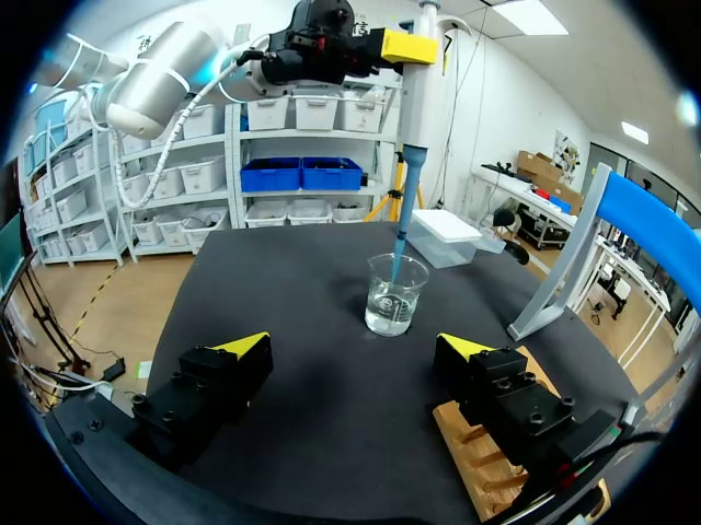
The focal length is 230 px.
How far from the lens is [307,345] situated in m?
0.245

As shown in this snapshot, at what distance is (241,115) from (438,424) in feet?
5.771

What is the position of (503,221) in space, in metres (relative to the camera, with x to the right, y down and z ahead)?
(1.124, -0.258, 1.487)

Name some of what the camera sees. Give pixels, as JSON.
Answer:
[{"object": "wooden rack", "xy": [471, 451]}, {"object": "beaker", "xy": [391, 293]}]

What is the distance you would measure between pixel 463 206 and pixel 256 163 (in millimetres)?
2273

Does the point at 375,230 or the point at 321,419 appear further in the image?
the point at 375,230

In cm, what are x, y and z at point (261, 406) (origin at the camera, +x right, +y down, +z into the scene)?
(-8.9, 14.2, 17.0)

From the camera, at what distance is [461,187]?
2.475 m

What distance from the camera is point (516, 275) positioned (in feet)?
1.324

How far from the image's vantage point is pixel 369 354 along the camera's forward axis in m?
0.241

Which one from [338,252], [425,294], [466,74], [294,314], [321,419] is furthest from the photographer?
[466,74]

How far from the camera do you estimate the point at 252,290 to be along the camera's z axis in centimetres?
31.2

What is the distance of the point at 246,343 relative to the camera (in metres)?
0.097

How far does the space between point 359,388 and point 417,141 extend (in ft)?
0.756

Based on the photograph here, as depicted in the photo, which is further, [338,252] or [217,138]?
[217,138]

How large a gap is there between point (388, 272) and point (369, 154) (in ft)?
6.758

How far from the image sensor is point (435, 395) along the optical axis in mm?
197

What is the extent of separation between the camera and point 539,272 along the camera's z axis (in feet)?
6.323
